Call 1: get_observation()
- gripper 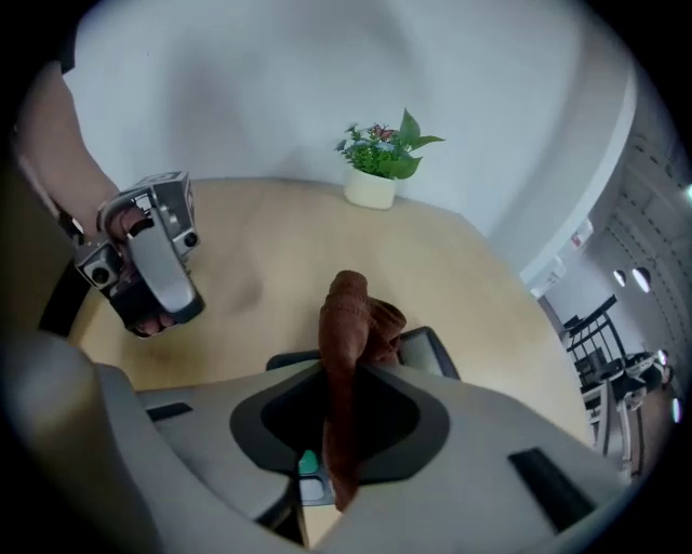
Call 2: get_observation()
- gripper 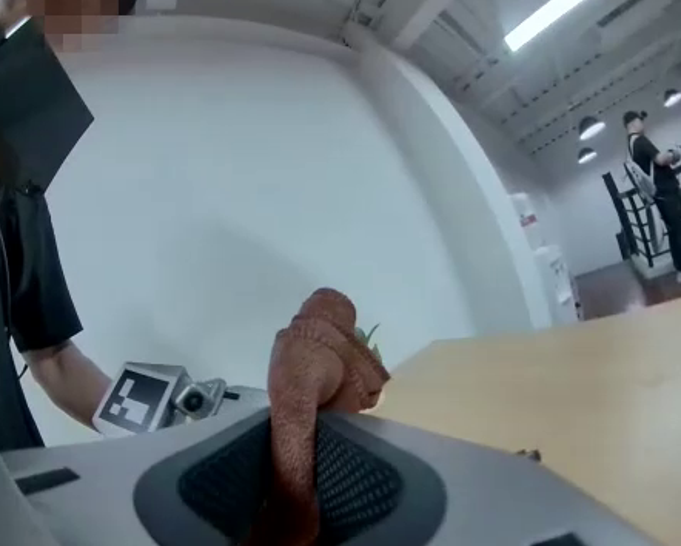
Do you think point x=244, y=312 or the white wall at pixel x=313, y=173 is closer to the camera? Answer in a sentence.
Of point x=244, y=312 and the white wall at pixel x=313, y=173, the one in front from the camera's view is point x=244, y=312.

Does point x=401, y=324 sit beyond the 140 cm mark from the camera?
no

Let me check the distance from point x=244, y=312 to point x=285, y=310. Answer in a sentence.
The straight-line distance between point x=244, y=312 and point x=285, y=310 is 12.2 cm.

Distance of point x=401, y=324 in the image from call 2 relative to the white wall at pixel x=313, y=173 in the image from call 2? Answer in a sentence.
Between the white wall at pixel x=313, y=173 in the image from call 2 and point x=401, y=324 in the image from call 2, the distance is 67.5 cm.

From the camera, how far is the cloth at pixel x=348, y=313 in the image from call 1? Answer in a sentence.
The range from the camera to the cloth at pixel x=348, y=313 in the image from call 1 is 10.0 cm.

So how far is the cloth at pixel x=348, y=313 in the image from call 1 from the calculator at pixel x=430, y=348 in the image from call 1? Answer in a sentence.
The real-world distance between the cloth at pixel x=348, y=313 in the image from call 1 and the calculator at pixel x=430, y=348 in the image from call 1 is approximately 8.2 cm.

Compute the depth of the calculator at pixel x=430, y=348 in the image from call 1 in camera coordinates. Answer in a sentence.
The camera is separated from the calculator at pixel x=430, y=348 in the image from call 1 by 12.0 cm.

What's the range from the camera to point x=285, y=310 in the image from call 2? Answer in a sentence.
From where the picture was taken, point x=285, y=310 in the image from call 2 is about 64.6 cm away.

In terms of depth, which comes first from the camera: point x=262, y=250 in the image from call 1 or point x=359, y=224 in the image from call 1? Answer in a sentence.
Weighing point x=262, y=250 in the image from call 1 against point x=359, y=224 in the image from call 1 for camera distance, the nearer is point x=262, y=250 in the image from call 1.

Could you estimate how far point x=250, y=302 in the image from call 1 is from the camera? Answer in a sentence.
Point x=250, y=302 in the image from call 1 lies at roughly 16.1 cm from the camera.

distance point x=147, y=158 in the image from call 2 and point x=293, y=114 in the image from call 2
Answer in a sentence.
The segment joining point x=147, y=158 in the image from call 2 and point x=293, y=114 in the image from call 2 has a length of 66.5 cm.

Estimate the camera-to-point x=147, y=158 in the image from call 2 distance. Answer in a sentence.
Looking through the camera, point x=147, y=158 in the image from call 2 is about 53.5 cm away.

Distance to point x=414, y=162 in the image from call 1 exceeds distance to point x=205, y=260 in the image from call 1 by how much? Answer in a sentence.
The difference in camera distance, point x=414, y=162 in the image from call 1 minus point x=205, y=260 in the image from call 1, is 12.4 cm.

